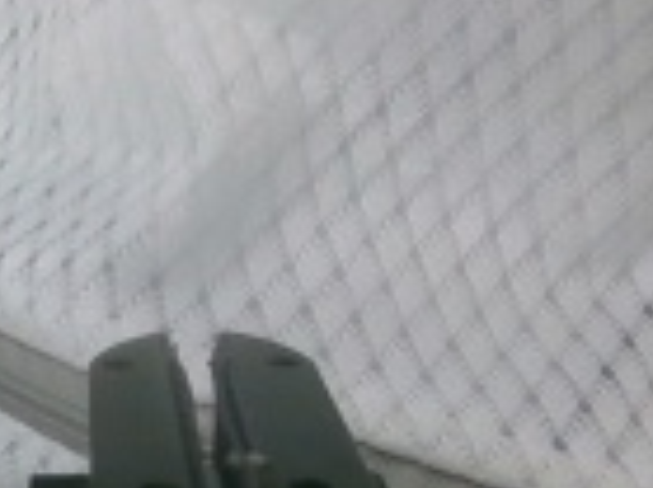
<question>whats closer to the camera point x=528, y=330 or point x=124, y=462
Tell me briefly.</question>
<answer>Point x=124, y=462, I think.</answer>
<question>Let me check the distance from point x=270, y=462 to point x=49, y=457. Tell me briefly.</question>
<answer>About 4.4 inches apart.</answer>
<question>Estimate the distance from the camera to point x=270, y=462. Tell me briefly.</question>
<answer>About 3.2 inches from the camera.</answer>
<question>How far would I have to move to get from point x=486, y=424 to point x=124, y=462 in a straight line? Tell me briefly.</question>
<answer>Best guess: 3.4 inches.</answer>
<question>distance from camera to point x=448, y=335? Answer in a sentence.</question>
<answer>I'd say 6.4 inches.</answer>
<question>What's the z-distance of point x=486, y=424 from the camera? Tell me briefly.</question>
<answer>6.2 inches or so.</answer>
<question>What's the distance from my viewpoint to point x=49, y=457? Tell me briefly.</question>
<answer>Depth: 7.2 inches.</answer>
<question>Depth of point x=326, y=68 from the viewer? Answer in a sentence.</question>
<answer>The depth is 6.5 inches.</answer>
